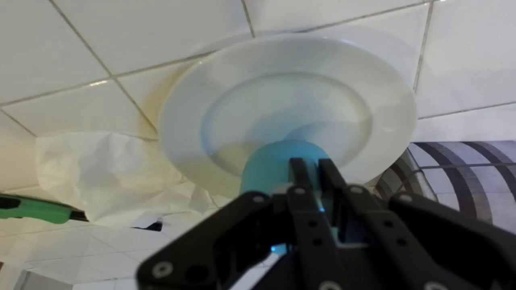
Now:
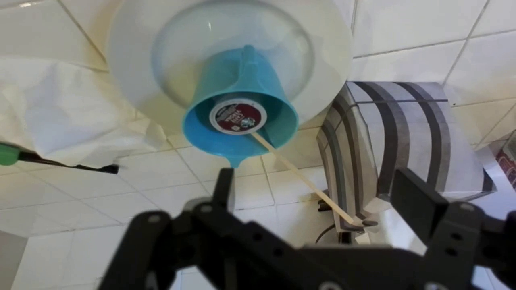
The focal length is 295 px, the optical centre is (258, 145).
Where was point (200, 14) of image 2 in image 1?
[251, 87]
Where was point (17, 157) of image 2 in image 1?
[69, 216]
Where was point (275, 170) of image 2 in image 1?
hidden
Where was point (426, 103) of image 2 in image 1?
[504, 167]
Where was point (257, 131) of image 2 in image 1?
hidden
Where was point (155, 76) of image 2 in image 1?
[203, 144]
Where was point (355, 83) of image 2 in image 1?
[417, 144]
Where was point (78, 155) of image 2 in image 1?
[125, 221]
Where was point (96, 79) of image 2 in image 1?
[146, 147]
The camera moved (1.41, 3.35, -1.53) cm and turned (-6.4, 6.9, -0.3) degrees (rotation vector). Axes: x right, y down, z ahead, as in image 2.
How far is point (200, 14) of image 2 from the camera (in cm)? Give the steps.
Same point in image 1: (251, 87)
Lens distortion: small
Without the rotation = (251, 87) rotated by (6.4, -6.9, 0.3) degrees = (215, 51)
Parallax in y = 51 - 14 = 37 px
Pixels from centre = 51 - 145 = -94 px
Depth = (focal length * move down - pixels from centre * move ahead) / parallax = (295 * 3.35 - (-94) * (-1.53)) / 37 = (988.25 - 143.82) / 37 = 844.43 / 37 = 22.8 cm
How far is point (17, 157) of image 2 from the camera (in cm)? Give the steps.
Same point in image 1: (69, 216)
Lens distortion: small
Without the rotation = (69, 216) rotated by (6.4, -6.9, 0.3) degrees = (19, 186)
Parallax in y = 186 - 157 = 29 px
Pixels from centre = 186 - 145 = 41 px
Depth = (focal length * move down - pixels from centre * move ahead) / parallax = (295 * 3.35 - 41 * (-1.53)) / 29 = (988.25 - (-62.73)) / 29 = 1050.98 / 29 = 36.2 cm
